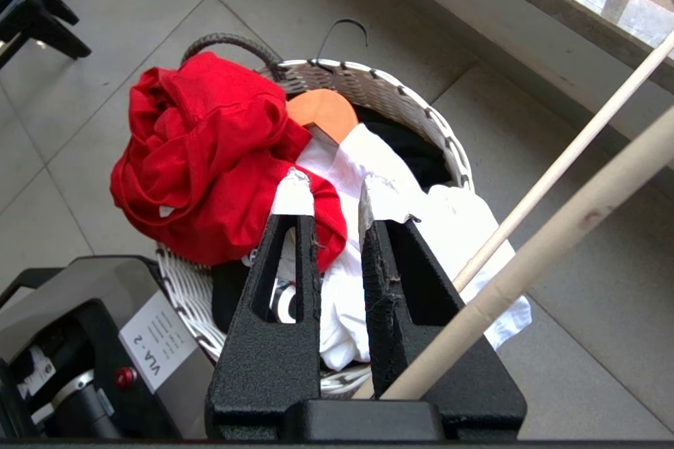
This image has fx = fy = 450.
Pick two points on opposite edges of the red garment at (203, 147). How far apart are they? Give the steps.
Actual size ~ 20.8 cm
Edges: (158, 240), (243, 68)
Size in pixels = sqrt((243 - 158)**2 + (240 - 68)**2) = 192 px
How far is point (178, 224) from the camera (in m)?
0.47
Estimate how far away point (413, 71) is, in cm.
80.9
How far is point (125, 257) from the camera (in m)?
0.65
